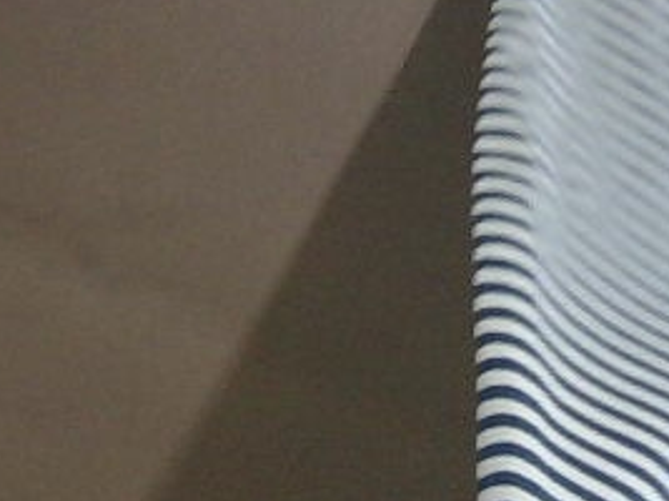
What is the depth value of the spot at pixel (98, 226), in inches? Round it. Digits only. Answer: 11
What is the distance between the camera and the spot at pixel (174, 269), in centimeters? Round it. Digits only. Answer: 28
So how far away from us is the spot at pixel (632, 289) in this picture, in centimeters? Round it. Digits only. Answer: 28
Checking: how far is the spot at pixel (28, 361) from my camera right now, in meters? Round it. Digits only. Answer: 0.28
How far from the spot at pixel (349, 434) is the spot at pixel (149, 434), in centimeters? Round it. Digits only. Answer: 5
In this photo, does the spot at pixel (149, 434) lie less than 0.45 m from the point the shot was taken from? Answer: yes
